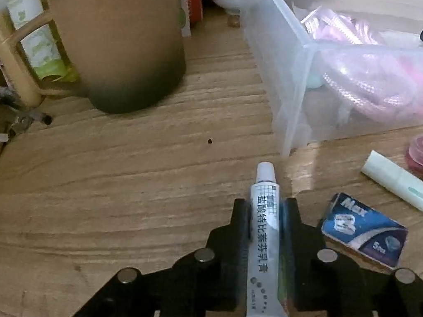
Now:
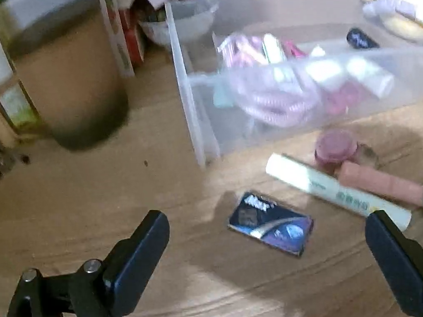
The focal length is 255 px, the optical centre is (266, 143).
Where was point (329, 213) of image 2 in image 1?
[420, 224]
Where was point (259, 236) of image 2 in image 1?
[357, 246]
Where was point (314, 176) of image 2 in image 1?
[412, 182]
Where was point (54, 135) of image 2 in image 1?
[88, 94]
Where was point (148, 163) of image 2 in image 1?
[212, 141]
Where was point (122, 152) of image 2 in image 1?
[176, 123]
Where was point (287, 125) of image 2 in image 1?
[382, 119]
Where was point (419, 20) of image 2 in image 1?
out of view
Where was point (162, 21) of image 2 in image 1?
out of view
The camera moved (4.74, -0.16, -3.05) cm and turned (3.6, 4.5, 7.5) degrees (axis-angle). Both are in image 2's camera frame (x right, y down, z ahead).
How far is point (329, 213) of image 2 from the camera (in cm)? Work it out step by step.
Same point in image 1: (420, 224)
Lens distortion: too large to triangulate
Depth ≈ 16.4 cm
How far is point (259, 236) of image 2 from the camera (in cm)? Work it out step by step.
Same point in image 1: (357, 246)
Lens distortion: too large to triangulate
Depth ≈ 14.5 cm
